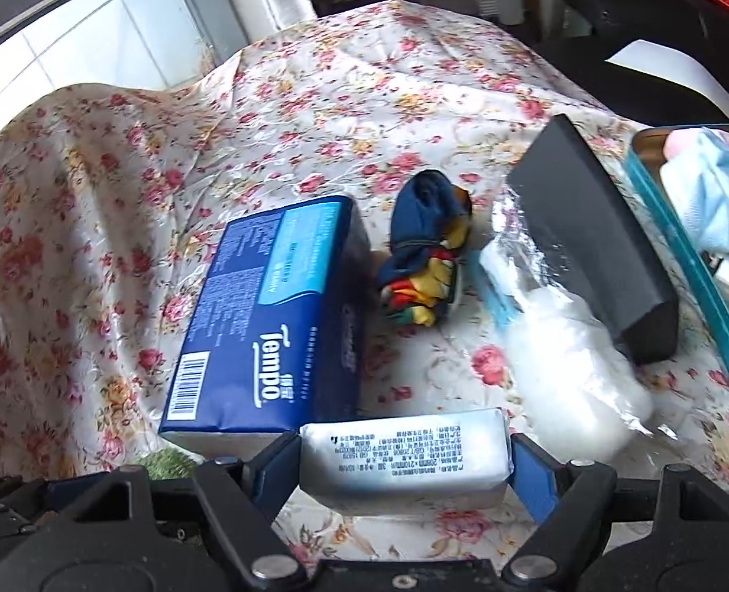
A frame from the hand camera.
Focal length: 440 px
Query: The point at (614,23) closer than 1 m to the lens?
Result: Yes
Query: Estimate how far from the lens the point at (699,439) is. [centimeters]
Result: Seen from the camera, the point at (699,439) lies at a depth of 16.9 cm.
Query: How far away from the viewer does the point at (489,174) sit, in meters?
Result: Seen from the camera, the point at (489,174) lies at a depth of 0.325 m.
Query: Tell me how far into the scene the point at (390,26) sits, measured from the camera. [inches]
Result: From where the picture was taken, the point at (390,26) is about 20.1 in away.
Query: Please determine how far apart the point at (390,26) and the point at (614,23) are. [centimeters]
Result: The real-world distance between the point at (390,26) and the point at (614,23) is approximately 51.9 cm.
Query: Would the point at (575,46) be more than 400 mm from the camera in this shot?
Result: Yes
